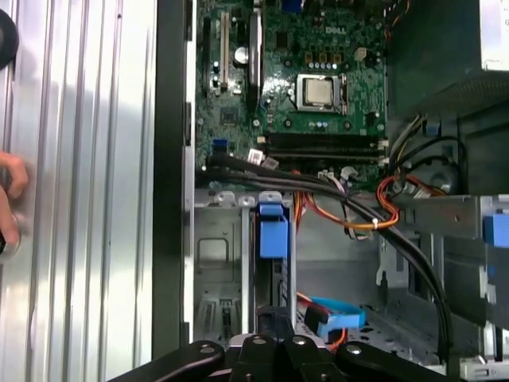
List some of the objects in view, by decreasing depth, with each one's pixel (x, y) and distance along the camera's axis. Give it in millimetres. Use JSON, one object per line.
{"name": "blue plastic latch", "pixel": [432, 129], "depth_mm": 408}
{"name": "green motherboard", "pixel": [322, 71], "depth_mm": 387}
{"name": "silver CPU processor", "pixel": [315, 93], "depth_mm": 380}
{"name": "black cable bundle", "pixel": [222, 168], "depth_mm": 318}
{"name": "blue plastic latch", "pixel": [273, 236], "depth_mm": 233}
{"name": "blue plastic latch", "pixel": [343, 314], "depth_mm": 211}

